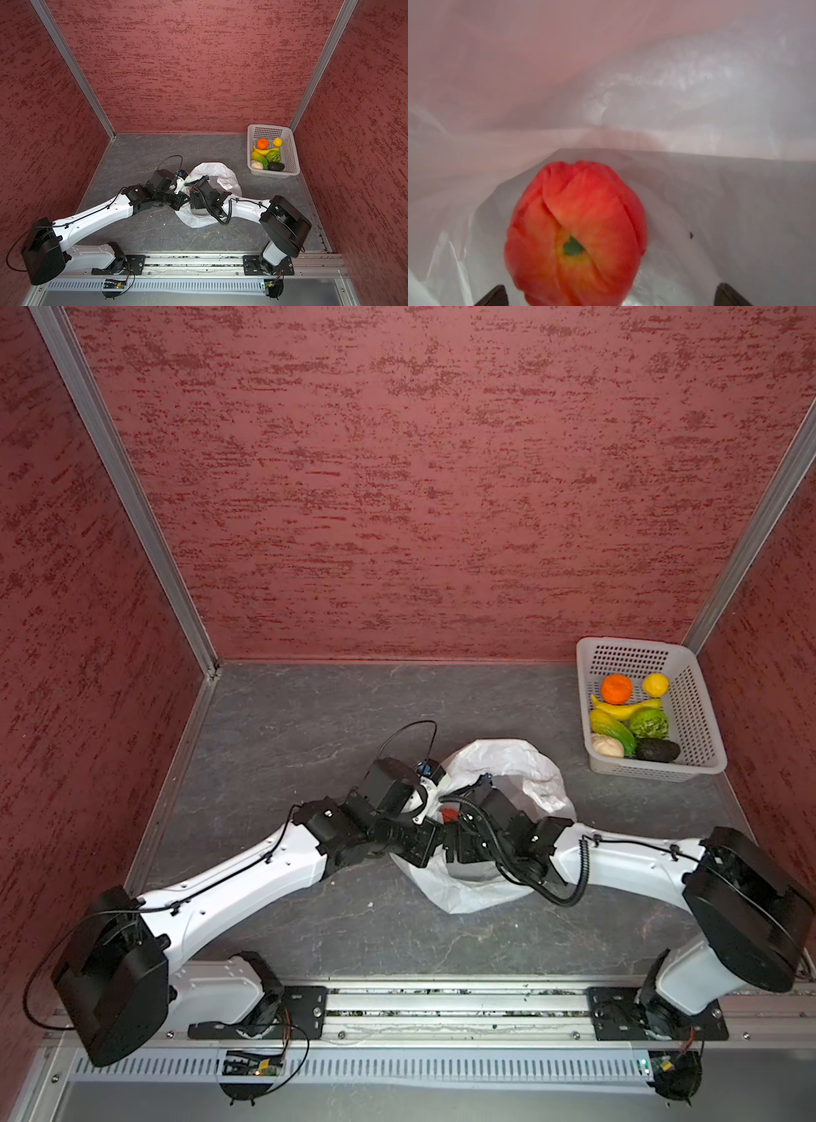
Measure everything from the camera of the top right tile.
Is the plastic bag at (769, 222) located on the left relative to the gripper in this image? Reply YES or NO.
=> NO
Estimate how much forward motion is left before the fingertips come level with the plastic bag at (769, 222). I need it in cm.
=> about 3.4 centimetres
